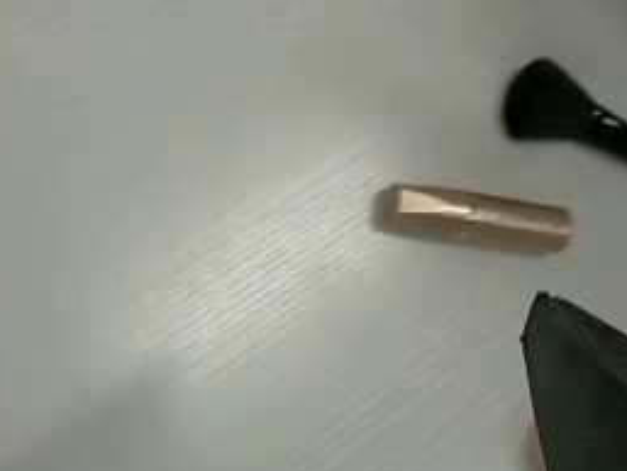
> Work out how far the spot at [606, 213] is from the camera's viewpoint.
approximately 44.0 cm
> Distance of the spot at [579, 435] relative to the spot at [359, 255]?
approximately 28.0 cm
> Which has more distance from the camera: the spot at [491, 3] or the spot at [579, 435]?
the spot at [491, 3]
